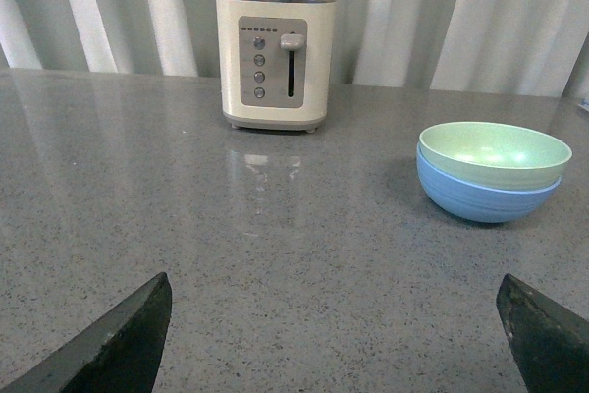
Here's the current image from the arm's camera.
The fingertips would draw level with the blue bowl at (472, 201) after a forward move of 22.6 cm.
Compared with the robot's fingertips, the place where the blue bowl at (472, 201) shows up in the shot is higher.
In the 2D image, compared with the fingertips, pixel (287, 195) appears higher.
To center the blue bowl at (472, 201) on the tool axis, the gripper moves 15.1 cm to the right and 10.2 cm down.
